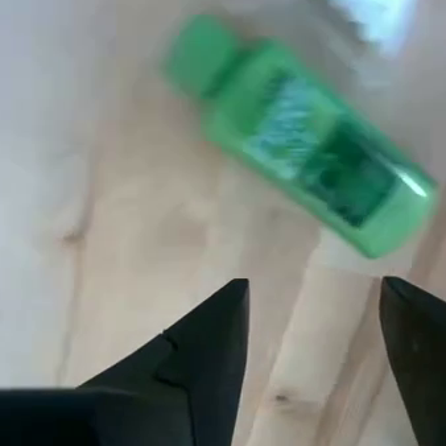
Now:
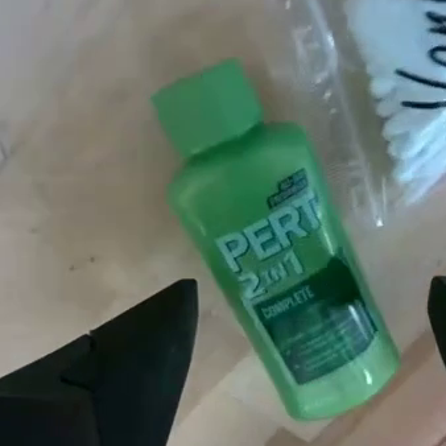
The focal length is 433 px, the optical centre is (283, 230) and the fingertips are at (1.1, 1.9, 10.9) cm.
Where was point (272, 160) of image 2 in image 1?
[257, 68]
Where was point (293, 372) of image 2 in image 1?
[350, 221]
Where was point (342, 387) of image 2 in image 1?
[390, 218]
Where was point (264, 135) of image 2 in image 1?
[249, 56]
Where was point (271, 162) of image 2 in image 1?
[257, 70]
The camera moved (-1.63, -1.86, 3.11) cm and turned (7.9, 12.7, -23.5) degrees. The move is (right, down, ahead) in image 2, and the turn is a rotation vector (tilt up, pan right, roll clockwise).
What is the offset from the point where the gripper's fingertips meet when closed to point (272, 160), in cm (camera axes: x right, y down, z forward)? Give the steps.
Match in image 1: (257, 68)
Lens distortion: small
Without the rotation = (257, 68) rotated by (-7.9, -12.7, 23.5) degrees = (218, 113)
Shift in x = 218 - 272 = -54 px
Pixels from centre = 218 - 283 = -65 px
Depth = (focal length · move right - pixels from centre · move ahead) / shift = (433 · (-1.63) - (-65) · 3.11) / (-54) = (-705.79 - (-202.15)) / (-54) = -503.64 / (-54) = 9.3 cm
Right of the camera = (x - centre x) · depth / focal length = (272 - 283) · 9.3 / 433 = -0.2 cm
Down from the camera = (y - centre y) · depth / focal length = (160 - 230) · 9.3 / 433 = -1.5 cm
Offset = (right, down, depth) - fingertips = (-0.2, -1.5, 9.3) - (1.1, 1.9, 10.9) = (-1.3, -3.4, -1.6) cm
Between the fingers? no
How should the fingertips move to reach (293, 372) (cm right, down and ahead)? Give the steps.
Match in image 1: (350, 221)
Lens distortion: small
Without the rotation = (350, 221) rotated by (-7.9, -12.7, 23.5) degrees = (242, 287)
Shift in y = 287 - 372 = -85 px
Pixels from centre = 287 - 230 = 57 px
Depth = (focal length · move down - pixels from centre · move ahead) / shift = (433 · (-1.86) - 57 · 3.11) / (-85) = (-805.38 - 177.27) / (-85) = -982.65 / (-85) = 11.6 cm
Right of the camera = (x - centre x) · depth / focal length = (293 - 283) · 11.6 / 433 = 0.3 cm
Down from the camera = (y - centre y) · depth / focal length = (372 - 230) · 11.6 / 433 = 3.8 cm
Offset = (right, down, depth) - fingertips = (0.3, 3.8, 11.6) - (1.1, 1.9, 10.9) = (-0.8, 1.9, 0.7) cm
Between the fingers? no
